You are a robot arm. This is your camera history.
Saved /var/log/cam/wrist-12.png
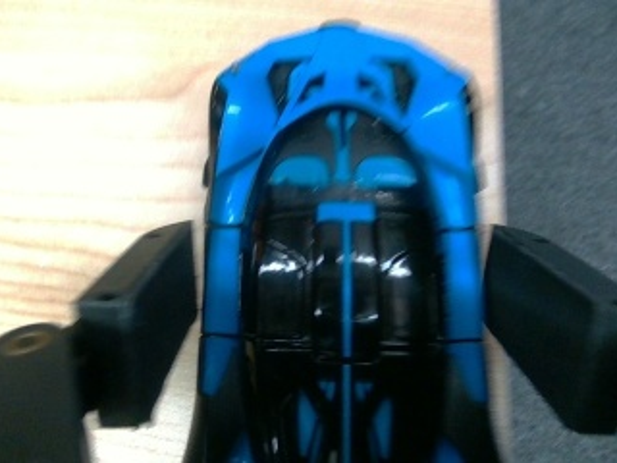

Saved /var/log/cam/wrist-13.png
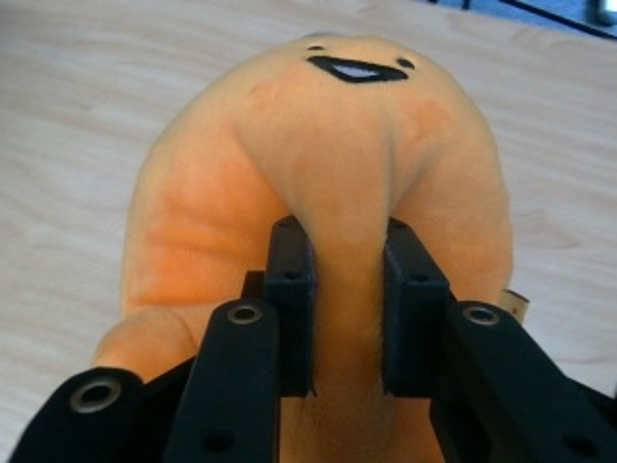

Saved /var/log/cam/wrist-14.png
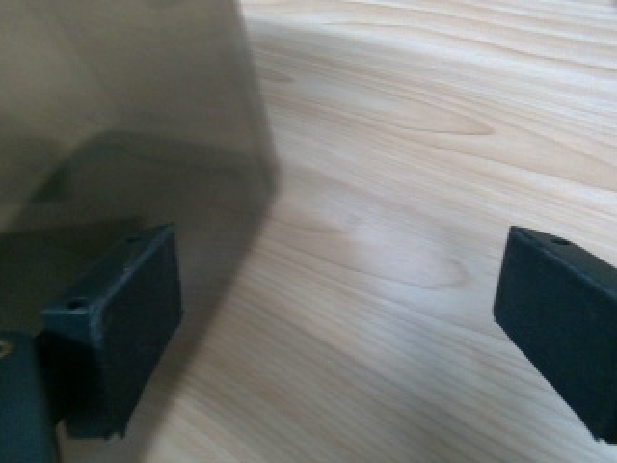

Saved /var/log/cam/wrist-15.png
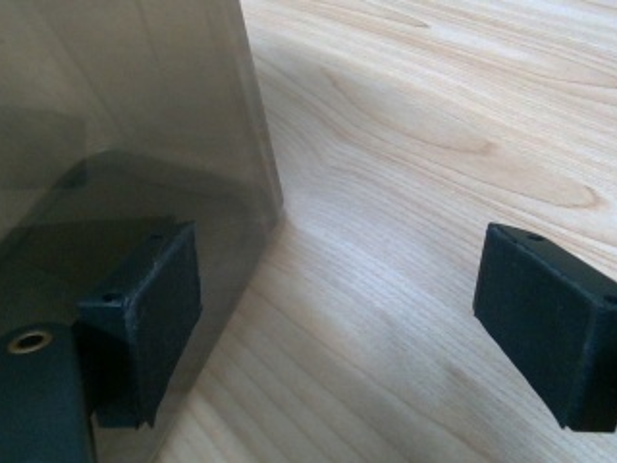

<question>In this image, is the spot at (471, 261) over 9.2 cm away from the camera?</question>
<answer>Yes</answer>
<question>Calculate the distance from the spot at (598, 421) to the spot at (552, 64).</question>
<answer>Roughly 17.5 cm</answer>
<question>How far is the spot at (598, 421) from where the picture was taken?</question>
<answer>Roughly 7.2 cm</answer>
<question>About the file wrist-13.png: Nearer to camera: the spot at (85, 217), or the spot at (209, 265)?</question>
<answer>The spot at (209, 265)</answer>
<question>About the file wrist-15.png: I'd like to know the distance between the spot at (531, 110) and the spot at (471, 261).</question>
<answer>Roughly 8.0 cm</answer>
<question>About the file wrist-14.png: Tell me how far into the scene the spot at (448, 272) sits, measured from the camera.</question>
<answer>Roughly 14.0 cm</answer>
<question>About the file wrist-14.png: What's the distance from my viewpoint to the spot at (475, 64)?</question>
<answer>Roughly 18.9 cm</answer>
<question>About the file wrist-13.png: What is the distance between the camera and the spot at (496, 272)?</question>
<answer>Roughly 12.3 cm</answer>
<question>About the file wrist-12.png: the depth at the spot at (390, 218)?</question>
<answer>Roughly 8.5 cm</answer>
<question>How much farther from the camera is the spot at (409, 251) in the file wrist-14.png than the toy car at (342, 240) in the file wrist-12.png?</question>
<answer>6.5 cm</answer>
